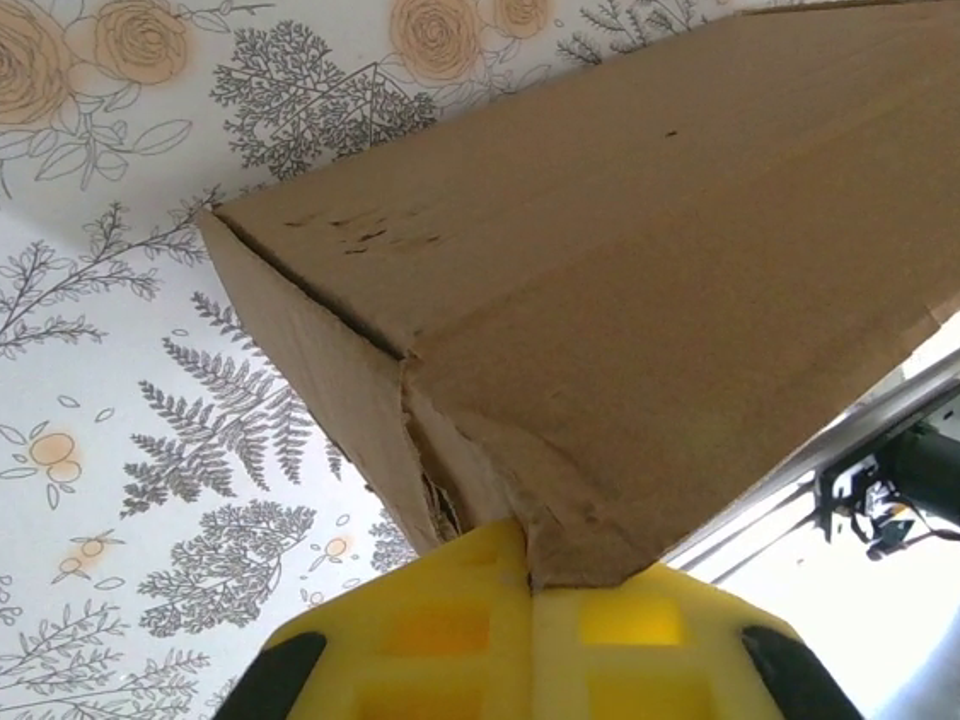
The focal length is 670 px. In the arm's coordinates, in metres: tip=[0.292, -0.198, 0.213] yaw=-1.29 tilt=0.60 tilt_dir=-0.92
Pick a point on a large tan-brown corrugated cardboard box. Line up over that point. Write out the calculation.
Large tan-brown corrugated cardboard box: pixel (572, 309)
Where the gripper would land: (469, 494)
Gap right in the image ≈ 0.021 m
Gap up in the image ≈ 0.028 m
Image right, in the arm's axes = (cos(yaw), sin(yaw)) = (cos(-1.29), sin(-1.29)) = (0.277, -0.961)
Image up, in the arm's axes = (-sin(yaw), cos(yaw)) = (0.961, 0.277)
Move = gap right * image right + gap up * image up = 0.021 * (0.277, -0.961) + 0.028 * (0.961, 0.277) = (0.033, -0.012) m
New position = tip + move = (0.292, -0.198) + (0.033, -0.012) = (0.325, -0.210) m
Distance to move = sqrt(0.033^2 + (-0.012)^2) = 0.035 m
Lined up before the move (within 0.02 m)? 0.035 >= 0.02, so no
